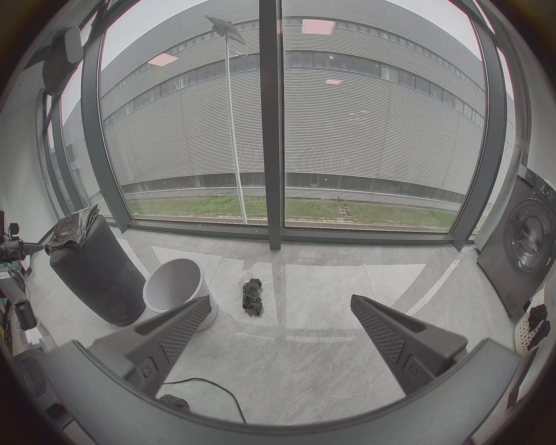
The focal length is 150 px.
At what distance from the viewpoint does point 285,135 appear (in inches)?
25.31

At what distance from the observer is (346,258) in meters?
0.80

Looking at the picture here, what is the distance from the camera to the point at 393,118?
0.51 meters

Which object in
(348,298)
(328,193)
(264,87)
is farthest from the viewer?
(328,193)

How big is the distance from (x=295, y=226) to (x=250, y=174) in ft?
1.39

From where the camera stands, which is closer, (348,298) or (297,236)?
(348,298)

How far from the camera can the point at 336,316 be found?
1.754 ft

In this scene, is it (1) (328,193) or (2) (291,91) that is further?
(1) (328,193)

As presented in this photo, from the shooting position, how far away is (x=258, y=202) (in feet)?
2.90

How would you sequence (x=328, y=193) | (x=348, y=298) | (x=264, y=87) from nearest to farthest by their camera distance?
(x=264, y=87) < (x=348, y=298) < (x=328, y=193)

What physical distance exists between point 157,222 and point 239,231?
0.76 m

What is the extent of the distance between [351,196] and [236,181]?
66.7cm

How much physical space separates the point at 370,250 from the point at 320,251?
0.32m

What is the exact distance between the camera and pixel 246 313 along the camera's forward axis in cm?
56.6

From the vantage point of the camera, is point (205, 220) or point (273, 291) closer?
point (273, 291)

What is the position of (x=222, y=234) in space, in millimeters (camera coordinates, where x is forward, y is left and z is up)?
(977, 372, -81)

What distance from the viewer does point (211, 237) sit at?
986 millimetres

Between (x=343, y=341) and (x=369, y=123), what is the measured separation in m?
0.93

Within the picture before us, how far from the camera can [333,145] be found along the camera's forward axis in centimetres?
64.3

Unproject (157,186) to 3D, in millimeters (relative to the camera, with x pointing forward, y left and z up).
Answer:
(883, 865, 262)

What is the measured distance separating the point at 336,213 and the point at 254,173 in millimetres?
536

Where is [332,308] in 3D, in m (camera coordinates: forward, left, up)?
(0.570, -0.235, -0.365)

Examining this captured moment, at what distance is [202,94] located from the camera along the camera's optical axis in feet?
1.82
